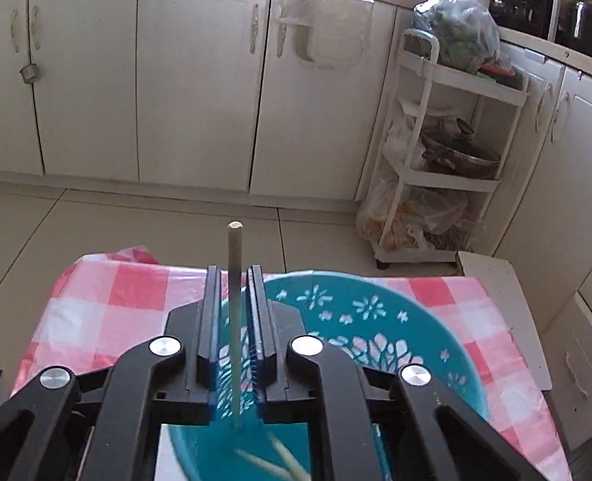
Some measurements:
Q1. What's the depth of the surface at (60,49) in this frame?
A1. ~755 millimetres

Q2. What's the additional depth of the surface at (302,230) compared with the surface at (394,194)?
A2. ~219 millimetres

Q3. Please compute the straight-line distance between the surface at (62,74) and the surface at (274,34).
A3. ~651 millimetres

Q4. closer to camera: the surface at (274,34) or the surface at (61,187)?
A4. the surface at (274,34)

